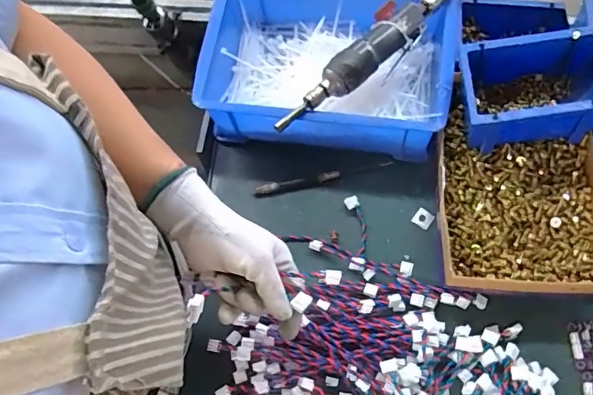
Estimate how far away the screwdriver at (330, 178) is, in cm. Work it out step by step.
Opposite edges: (254, 190), (392, 164)
Actual span parallel to the image plane ≈ 17.9 cm
Span in the image = √((392 - 254)² + (190 - 164)²) = 140 px
Focal length ≈ 440 px
Depth = focal length · actual span / span in the image = 440 · 17.9 / 140 = 56.3 cm
